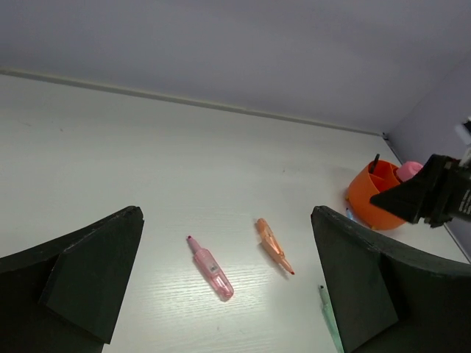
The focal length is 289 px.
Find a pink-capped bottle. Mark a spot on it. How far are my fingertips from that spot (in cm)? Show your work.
Where the fingertips would meet: at (226, 212), depth ≈ 14.9 cm
Pink-capped bottle: at (409, 170), depth ≈ 57.7 cm
Ahead = object depth − fingertip depth = 57.7 − 14.9 = 42.8 cm
Right of the fingertips ≈ 35.2 cm
Down from the fingertips ≈ -3.6 cm
Total distance = √(ahead² + right² + down²) = √(42.8² + 35.2² + (-3.6)²) = 55.5 cm
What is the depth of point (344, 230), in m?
0.108
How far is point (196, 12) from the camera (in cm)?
56.1
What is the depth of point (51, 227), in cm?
40.4
